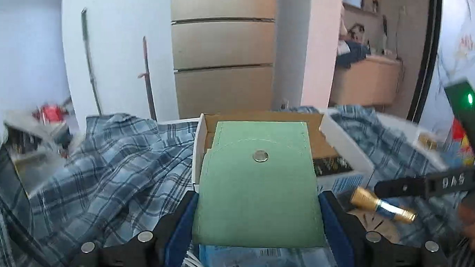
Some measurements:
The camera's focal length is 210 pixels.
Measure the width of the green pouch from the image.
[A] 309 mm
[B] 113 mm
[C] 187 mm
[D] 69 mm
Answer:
[D] 69 mm
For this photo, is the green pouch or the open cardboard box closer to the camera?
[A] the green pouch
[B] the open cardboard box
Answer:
[A] the green pouch
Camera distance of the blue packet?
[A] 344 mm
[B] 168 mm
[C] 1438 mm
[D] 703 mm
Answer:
[B] 168 mm
